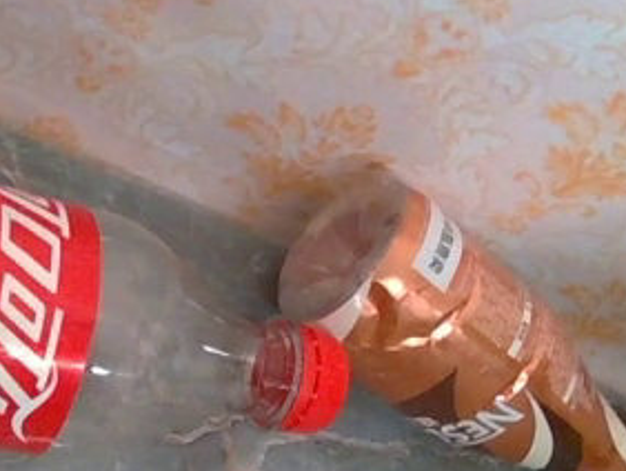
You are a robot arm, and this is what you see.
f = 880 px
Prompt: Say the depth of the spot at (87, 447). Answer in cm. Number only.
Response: 23.4

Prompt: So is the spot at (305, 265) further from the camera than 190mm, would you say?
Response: yes

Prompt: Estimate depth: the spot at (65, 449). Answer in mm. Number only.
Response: 231

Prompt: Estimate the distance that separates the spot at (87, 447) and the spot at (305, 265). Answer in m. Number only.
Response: 0.087

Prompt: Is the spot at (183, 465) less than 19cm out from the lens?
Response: no

